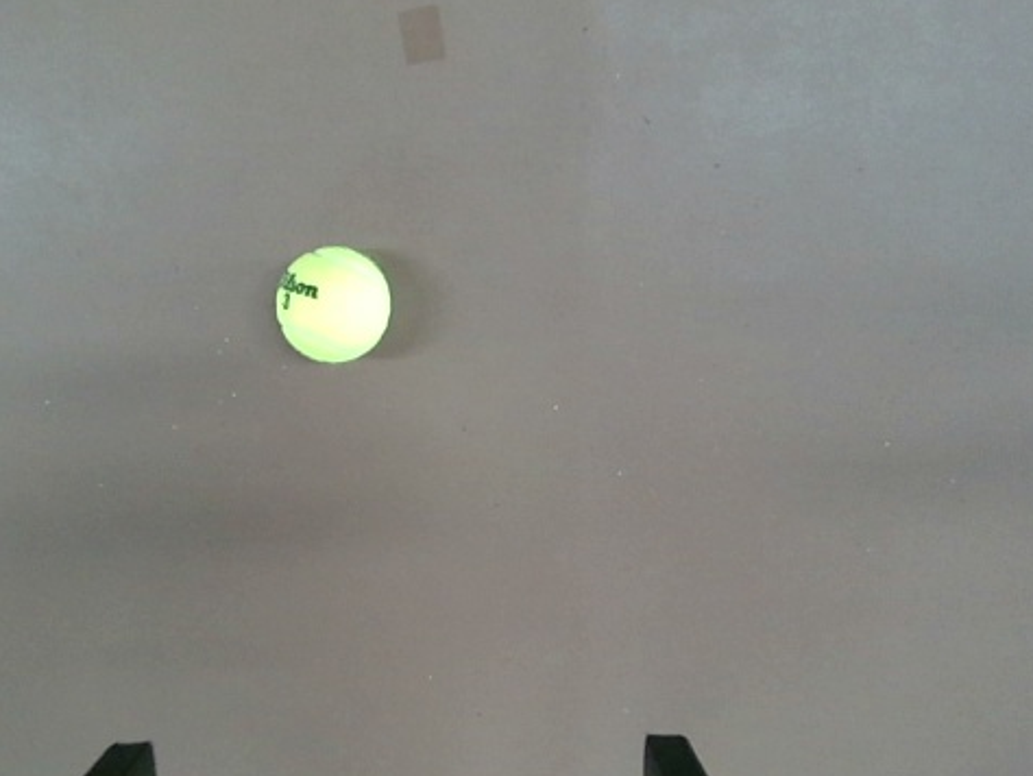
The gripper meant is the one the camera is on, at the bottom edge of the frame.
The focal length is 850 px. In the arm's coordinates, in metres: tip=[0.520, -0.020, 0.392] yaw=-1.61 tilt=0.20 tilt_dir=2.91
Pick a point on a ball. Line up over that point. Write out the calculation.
Ball: at (334, 306)
Where the gripper would land: (465, 363)
Gap right in the image ~ -0.072 m
Gap up in the image ~ 0.045 m
Image right, in the arm's axes = (cos(yaw), sin(yaw)) = (cos(-1.61), sin(-1.61)) = (-0.039, -0.999)
Image up, in the arm's axes = (-sin(yaw), cos(yaw)) = (0.999, -0.039)
Move = gap right * image right + gap up * image up = -0.072 * (-0.039, -0.999) + 0.045 * (0.999, -0.039) = (0.048, 0.070) m
Goal = tip + move = (0.520, -0.020) + (0.048, 0.070) = (0.568, 0.050) m
Distance to move = sqrt(0.048**2 + 0.070**2) = 0.085 m
Lined up before moving (within 0.02 m)? 0.085 >= 0.02, so no
